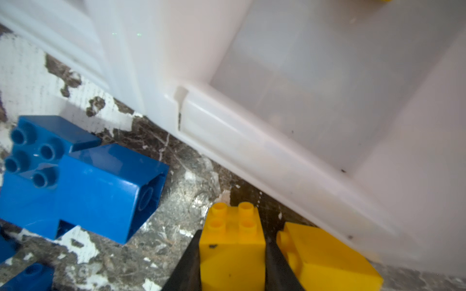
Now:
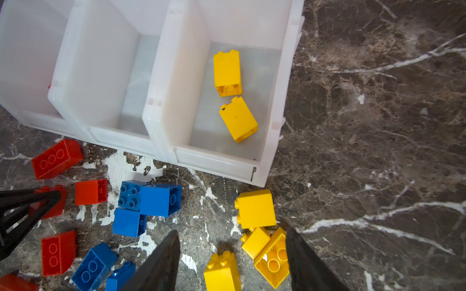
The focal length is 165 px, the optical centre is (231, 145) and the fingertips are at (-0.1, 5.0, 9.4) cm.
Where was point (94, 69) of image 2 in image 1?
out of view
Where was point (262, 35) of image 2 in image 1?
out of view
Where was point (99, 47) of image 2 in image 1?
out of view
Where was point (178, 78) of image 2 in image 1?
out of view
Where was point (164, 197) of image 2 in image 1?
[125, 203]
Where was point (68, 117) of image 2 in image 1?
out of view
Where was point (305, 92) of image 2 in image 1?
out of view
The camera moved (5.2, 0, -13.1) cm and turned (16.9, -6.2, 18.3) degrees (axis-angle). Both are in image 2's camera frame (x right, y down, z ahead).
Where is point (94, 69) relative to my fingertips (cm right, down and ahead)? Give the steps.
Same point in image 1: out of view, so can't triangulate
Depth ≈ 20.2 cm
Right of the camera ≈ -17.0 cm
Down from the camera ≈ -8.9 cm
From the fingertips = (right, down, depth) - fingertips = (-17.0, -8.9, 20.2) - (-0.1, 5.0, 9.4) = (-16.9, -13.9, 10.8) cm
Between the fingers? no
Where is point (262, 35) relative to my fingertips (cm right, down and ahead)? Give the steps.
Same point in image 1: out of view, so can't triangulate
Depth ≈ 20.2 cm
Right of the camera ≈ 3.8 cm
Down from the camera ≈ -12.8 cm
From the fingertips = (right, down, depth) - fingertips = (3.8, -12.8, 20.2) - (-0.1, 5.0, 9.4) = (3.9, -17.8, 10.8) cm
Between the fingers? no
